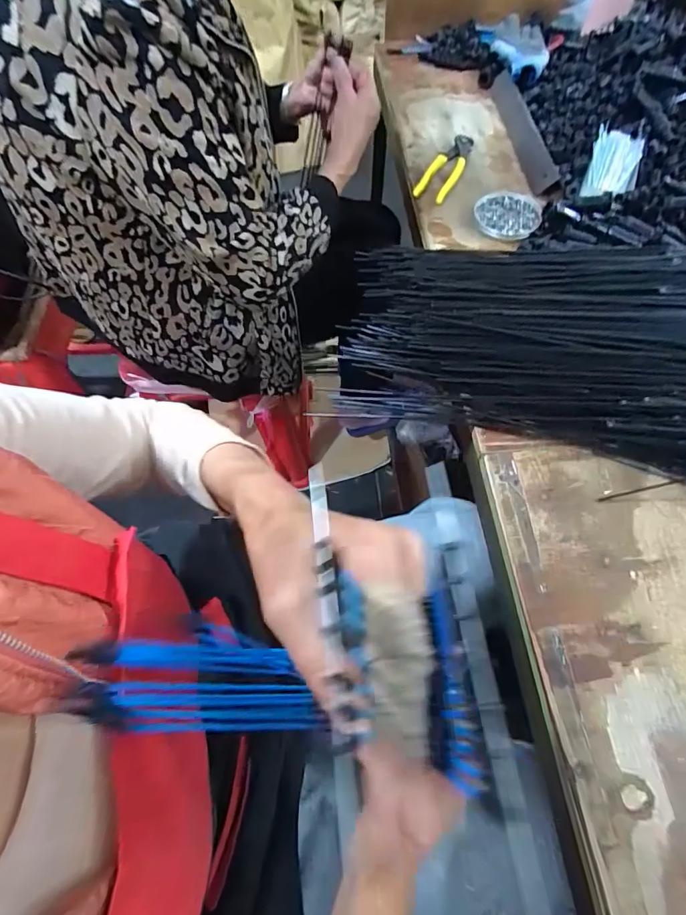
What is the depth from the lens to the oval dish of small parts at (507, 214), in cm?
58.7
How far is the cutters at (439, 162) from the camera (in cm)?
63.7
